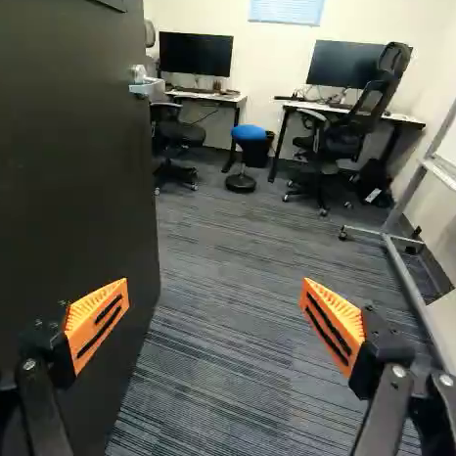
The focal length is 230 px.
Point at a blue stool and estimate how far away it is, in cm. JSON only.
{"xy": [250, 137], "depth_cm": 202.8}
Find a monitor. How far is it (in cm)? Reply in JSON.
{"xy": [193, 54], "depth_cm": 250.2}
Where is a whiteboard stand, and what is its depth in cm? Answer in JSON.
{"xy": [428, 164], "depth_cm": 134.6}
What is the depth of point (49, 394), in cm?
9.1
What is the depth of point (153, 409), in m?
0.879
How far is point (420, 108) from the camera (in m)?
2.162
